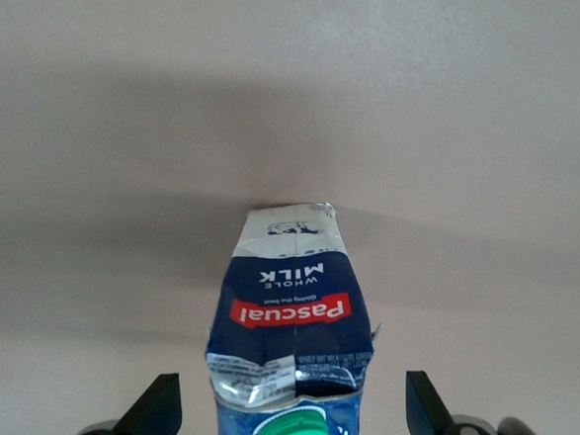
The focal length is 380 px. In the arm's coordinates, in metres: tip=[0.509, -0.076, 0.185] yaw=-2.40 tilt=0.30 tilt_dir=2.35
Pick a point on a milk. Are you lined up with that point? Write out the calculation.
Milk: pixel (289, 337)
Going straight down, the gripper lands at: (293, 378)
Gap right in the picture: about 0.000 m
Gap up in the picture: about 0.021 m
Picture right, in the arm's axes = (cos(yaw), sin(yaw)) = (cos(-2.40), sin(-2.40)) = (-0.737, -0.675)
Picture up, in the arm's axes = (-sin(yaw), cos(yaw)) = (0.675, -0.737)
Move = gap right * picture right + gap up * picture up = 0.000 * (-0.737, -0.675) + 0.021 * (0.675, -0.737) = (0.014, -0.015) m
Target = tip + move = (0.509, -0.076) + (0.014, -0.015) = (0.523, -0.091) m
Distance to move = sqrt(0.014^2 + (-0.015)^2) = 0.021 m
Lined up (within 0.02 m)? 0.021 >= 0.02, so no
